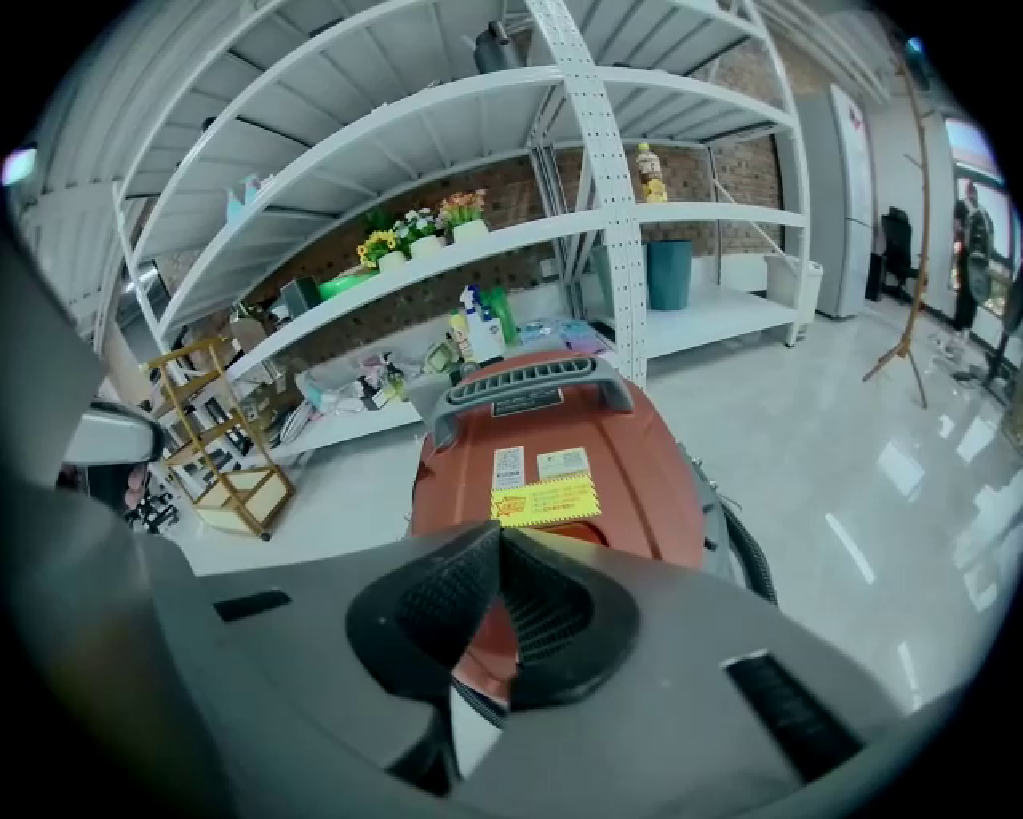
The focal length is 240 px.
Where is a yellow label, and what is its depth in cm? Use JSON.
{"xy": [566, 499], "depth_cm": 13.0}
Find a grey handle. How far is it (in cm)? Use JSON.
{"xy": [577, 371], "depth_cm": 15.0}
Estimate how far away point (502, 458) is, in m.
0.16
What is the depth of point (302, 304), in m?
0.60
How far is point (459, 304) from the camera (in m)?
1.22
